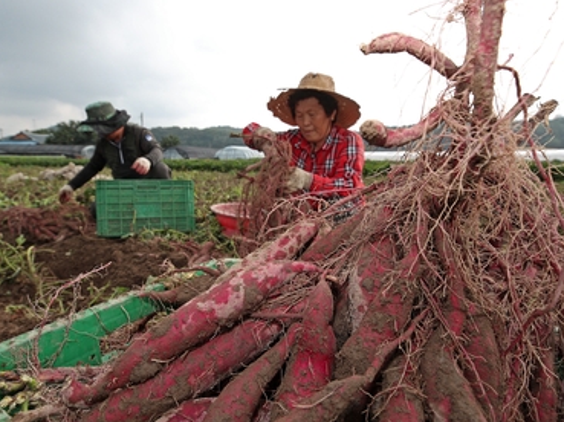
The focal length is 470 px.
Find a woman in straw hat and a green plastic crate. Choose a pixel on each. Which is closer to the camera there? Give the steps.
Woman in straw hat: at (315, 138), depth ≈ 177.2 cm
Green plastic crate: at (144, 207), depth ≈ 246.5 cm
Comparison: 177.2 < 246.5
Closer: woman in straw hat
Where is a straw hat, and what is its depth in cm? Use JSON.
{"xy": [321, 86], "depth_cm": 164.1}
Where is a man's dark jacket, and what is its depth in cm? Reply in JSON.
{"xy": [123, 156], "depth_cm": 271.8}
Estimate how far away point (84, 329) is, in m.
1.160
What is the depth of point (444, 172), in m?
0.915
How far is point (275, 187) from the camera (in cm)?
149.4
